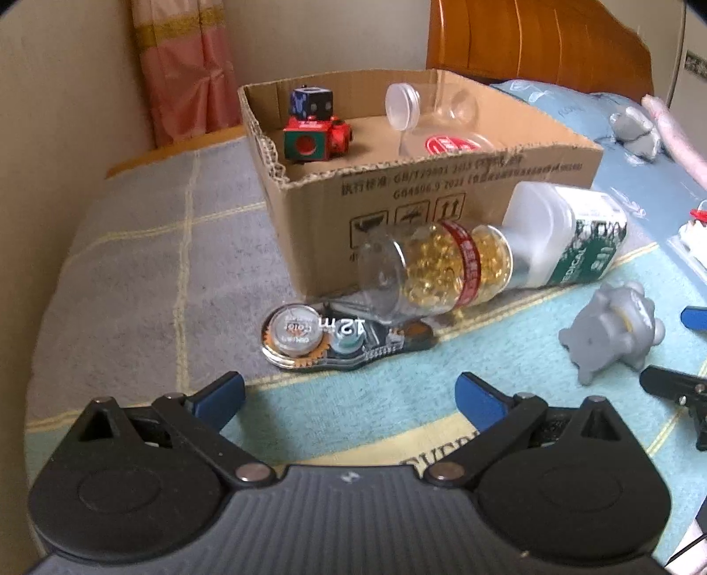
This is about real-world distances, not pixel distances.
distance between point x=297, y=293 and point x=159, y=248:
122 millimeters
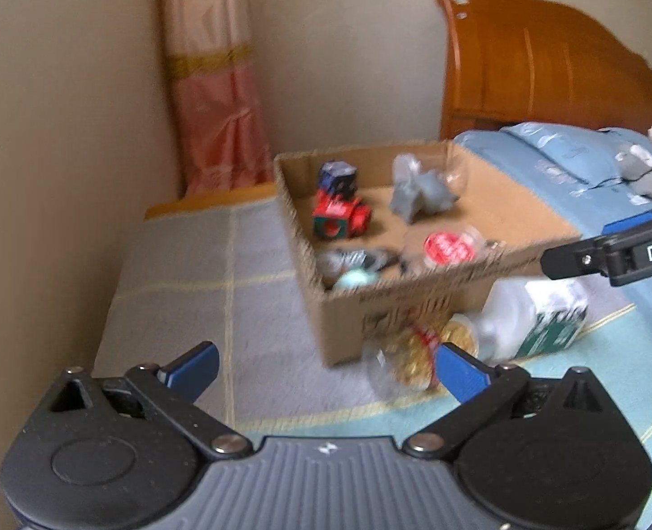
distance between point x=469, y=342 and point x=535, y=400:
136 millimeters
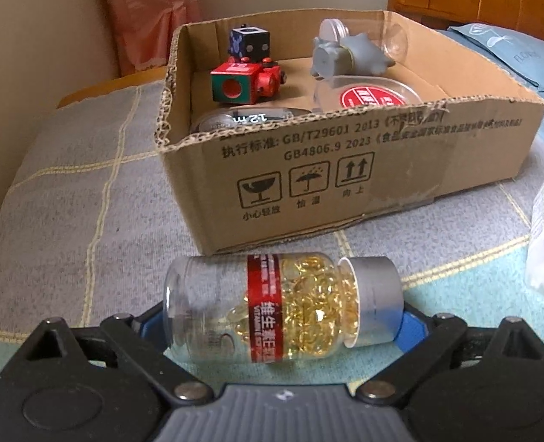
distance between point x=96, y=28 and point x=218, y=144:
761 millimeters
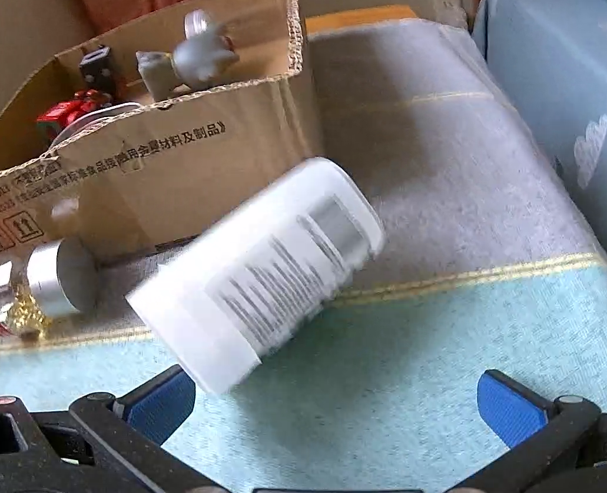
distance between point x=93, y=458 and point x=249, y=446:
80 millimeters
